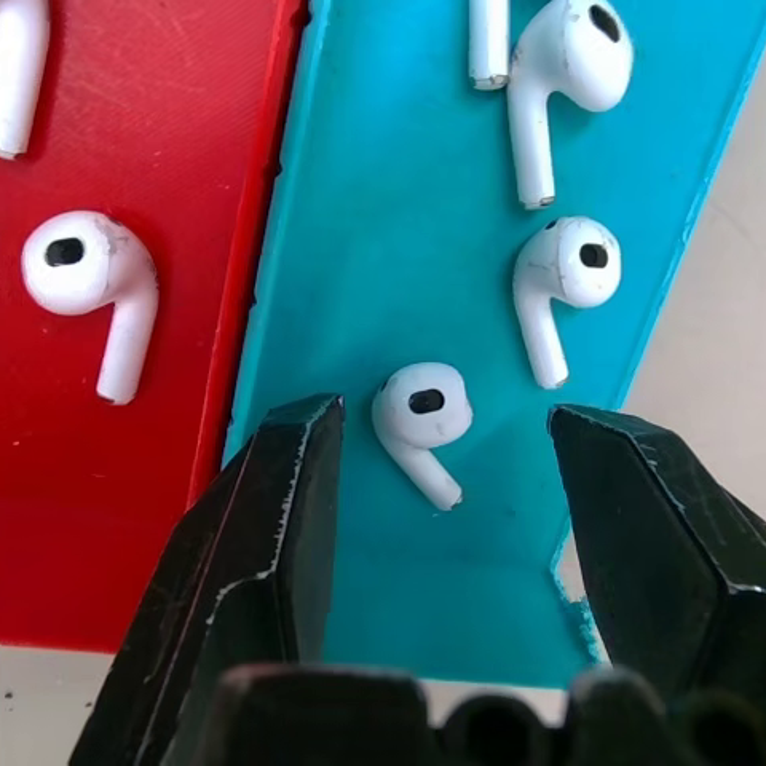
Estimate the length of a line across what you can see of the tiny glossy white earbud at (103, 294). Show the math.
True size ≈ 2.4 cm
Edges: (51, 219), (144, 353)
Size in the image = sqrt((144 - 51)^2 + (353 - 219)^2) = 163 px
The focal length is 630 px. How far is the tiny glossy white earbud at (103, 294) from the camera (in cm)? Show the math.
Distance = focal length * true size / size in the image = 630 * 2.4 / 163 = 9.3 cm
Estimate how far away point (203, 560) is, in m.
0.063
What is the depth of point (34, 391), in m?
0.105
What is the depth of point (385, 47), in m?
0.097
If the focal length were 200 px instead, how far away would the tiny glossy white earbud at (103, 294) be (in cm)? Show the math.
Distance = focal length * true size / size in the image = 200 * 2.4 / 163 = 2.9 cm
